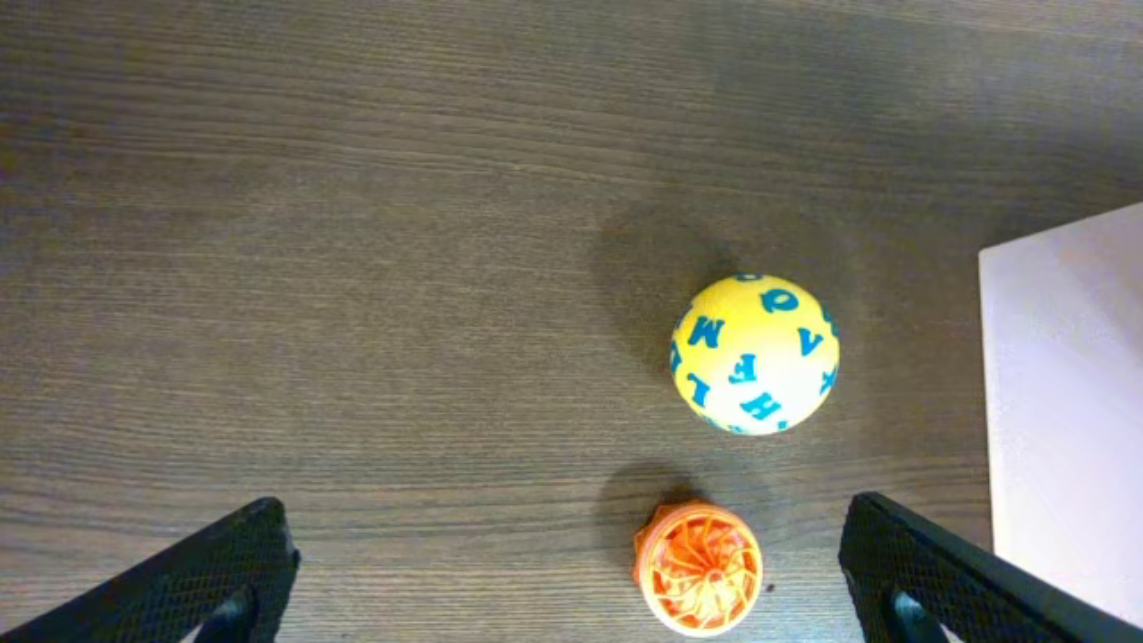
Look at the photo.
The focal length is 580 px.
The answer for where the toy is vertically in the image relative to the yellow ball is down.
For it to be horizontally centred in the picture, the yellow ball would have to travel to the left.
